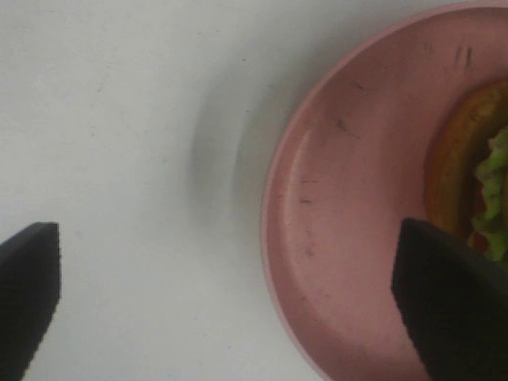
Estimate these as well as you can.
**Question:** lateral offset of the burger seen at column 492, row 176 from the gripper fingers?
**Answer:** 0.117 metres to the right

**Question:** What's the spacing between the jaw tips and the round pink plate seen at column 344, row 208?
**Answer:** 0.128 metres

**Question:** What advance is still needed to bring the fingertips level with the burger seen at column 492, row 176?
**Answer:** 0.088 metres

